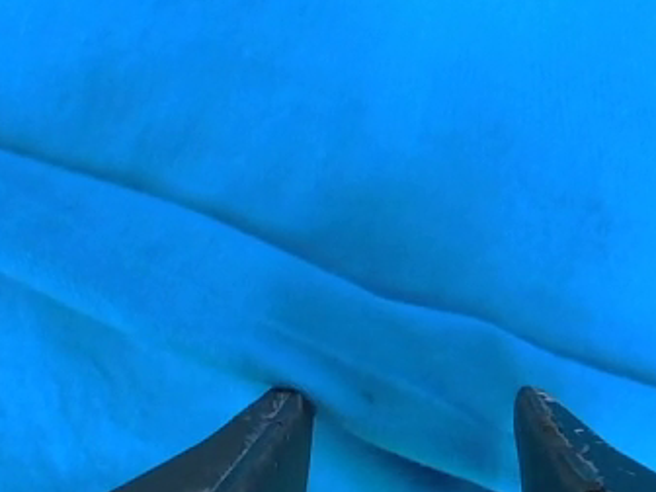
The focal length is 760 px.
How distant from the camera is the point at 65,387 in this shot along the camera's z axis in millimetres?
158

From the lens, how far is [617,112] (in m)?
0.160

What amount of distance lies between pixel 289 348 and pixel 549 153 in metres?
0.068

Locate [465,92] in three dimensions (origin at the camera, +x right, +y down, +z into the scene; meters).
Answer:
(0.029, -0.032, 0.160)

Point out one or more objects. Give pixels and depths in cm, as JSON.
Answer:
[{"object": "cloth", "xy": [410, 375], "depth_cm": 15.4}]

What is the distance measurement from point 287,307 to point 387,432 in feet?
0.106

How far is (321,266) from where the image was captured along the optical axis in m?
0.160

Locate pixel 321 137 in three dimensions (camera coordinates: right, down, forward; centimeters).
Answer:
(-0.1, -2.2, 16.0)

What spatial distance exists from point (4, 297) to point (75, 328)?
15mm

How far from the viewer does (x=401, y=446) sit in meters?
0.153

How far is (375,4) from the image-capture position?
15.9cm

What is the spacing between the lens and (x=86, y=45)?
159 mm

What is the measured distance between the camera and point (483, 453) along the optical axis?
0.153m

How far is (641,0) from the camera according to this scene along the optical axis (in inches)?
6.24
